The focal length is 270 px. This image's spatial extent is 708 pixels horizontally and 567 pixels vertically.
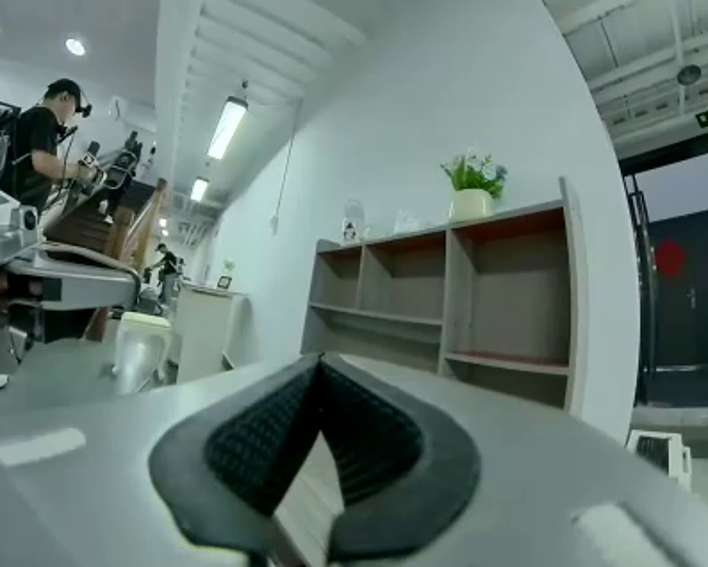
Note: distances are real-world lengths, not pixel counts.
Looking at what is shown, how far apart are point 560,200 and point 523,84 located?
1.425ft

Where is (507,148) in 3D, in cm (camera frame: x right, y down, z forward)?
(41.9, -33.5, 61.3)

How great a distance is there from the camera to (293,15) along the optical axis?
1204 mm

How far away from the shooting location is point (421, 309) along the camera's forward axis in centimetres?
78.9

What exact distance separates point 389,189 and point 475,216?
0.489 metres

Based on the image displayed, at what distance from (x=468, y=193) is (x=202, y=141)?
3.471 metres

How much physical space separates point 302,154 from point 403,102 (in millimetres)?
1001

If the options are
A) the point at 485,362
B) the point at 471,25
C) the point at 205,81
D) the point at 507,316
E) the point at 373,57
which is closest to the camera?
the point at 485,362

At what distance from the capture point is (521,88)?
56.6 centimetres

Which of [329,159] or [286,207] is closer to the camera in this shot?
[329,159]

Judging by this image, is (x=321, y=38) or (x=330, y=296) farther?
(x=321, y=38)

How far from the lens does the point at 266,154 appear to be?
98.86 inches

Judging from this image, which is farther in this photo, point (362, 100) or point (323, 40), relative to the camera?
point (323, 40)

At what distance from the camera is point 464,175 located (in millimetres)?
567

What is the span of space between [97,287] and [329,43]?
85.81 inches

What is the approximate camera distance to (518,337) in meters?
0.561

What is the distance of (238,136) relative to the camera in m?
2.648

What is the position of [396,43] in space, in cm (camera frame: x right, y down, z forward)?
(26.0, -119.3, 102.4)

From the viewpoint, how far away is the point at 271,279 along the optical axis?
5.856ft

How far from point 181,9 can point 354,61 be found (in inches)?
49.02

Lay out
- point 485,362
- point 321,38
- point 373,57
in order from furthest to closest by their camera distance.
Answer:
1. point 321,38
2. point 373,57
3. point 485,362

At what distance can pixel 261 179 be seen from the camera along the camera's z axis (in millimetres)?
2454

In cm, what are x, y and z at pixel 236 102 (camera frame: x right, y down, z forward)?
(-93.0, -142.0, 168.1)
